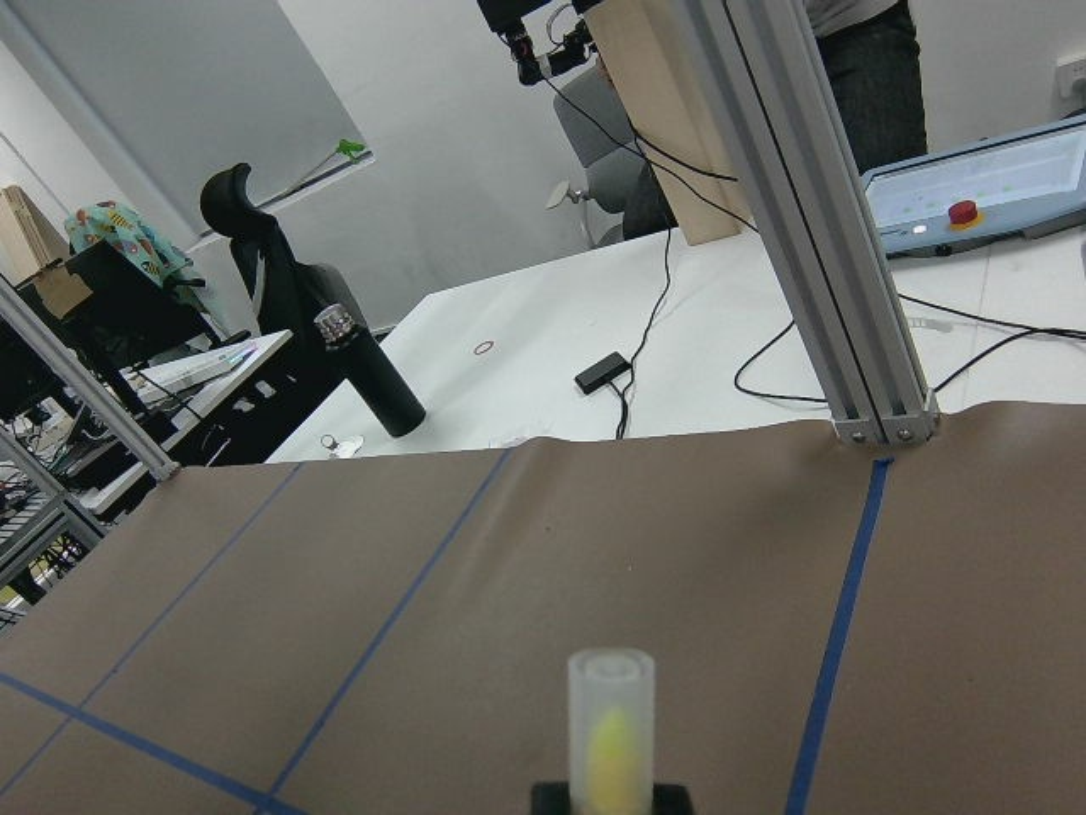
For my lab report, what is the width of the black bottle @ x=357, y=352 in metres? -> 0.065
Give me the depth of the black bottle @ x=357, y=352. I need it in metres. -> 1.193
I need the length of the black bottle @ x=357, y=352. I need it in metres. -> 0.231
